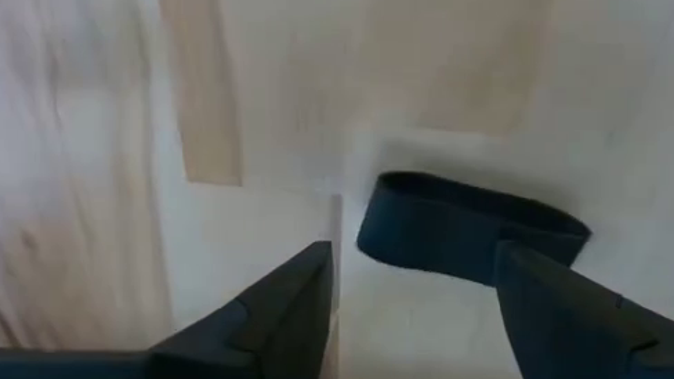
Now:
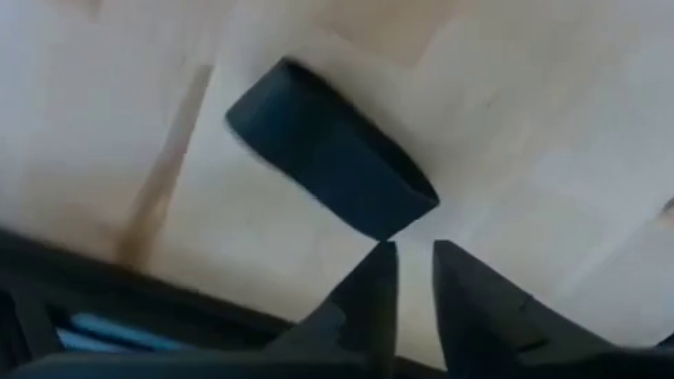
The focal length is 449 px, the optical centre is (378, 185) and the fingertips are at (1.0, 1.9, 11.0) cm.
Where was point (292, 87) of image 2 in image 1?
[394, 196]
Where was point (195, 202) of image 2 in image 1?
[355, 312]
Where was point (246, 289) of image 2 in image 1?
out of view
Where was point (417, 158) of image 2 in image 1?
[548, 201]
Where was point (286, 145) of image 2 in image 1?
[408, 246]
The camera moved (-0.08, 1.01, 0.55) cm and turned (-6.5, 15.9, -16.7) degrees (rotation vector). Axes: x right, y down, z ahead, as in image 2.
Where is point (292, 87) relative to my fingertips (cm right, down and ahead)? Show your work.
Match in image 1: (394, 196)
Lens distortion: small
Without the rotation = (394, 196) rotated by (6.5, -15.9, 16.7) degrees = (272, 131)
Shift in y = 131 - 87 = 44 px
Pixels from centre = 131 - 185 = -54 px
Depth = (focal length * move down - pixels from centre * move ahead) / shift = (449 * 1.01 - (-54) * 0.55) / 44 = (453.49 - (-29.7)) / 44 = 483.19 / 44 = 11.0 cm
Right of the camera = (x - centre x) * depth / focal length = (292 - 378) * 11.0 / 449 = -2.1 cm
Down from the camera = (y - centre y) * depth / focal length = (87 - 185) * 11.0 / 449 = -2.4 cm
From the fingertips = (right, down, depth) - fingertips = (-2.1, -2.4, 11.0) - (1.0, 1.9, 11.0) = (-3.1, -4.3, 0.0) cm
Would closing now pinch that exact spot? no
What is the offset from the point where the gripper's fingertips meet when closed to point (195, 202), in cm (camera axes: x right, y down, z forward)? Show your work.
Match in image 1: (355, 312)
Lens distortion: small
Without the rotation = (355, 312) rotated by (6.5, -15.9, 16.7) degrees = (198, 234)
Shift in y = 234 - 202 = 32 px
Pixels from centre = 234 - 185 = 49 px
Depth = (focal length * move down - pixels from centre * move ahead) / shift = (449 * 1.01 - 49 * 0.55) / 32 = (453.49 - 26.95) / 32 = 426.54 / 32 = 13.3 cm
Right of the camera = (x - centre x) * depth / focal length = (195 - 378) * 13.3 / 449 = -5.4 cm
Down from the camera = (y - centre y) * depth / focal length = (202 - 185) * 13.3 / 449 = 0.5 cm
From the fingertips = (right, down, depth) - fingertips = (-5.4, 0.5, 13.3) - (1.0, 1.9, 11.0) = (-6.4, -1.4, 2.3) cm
Would closing now pinch that exact spot? no
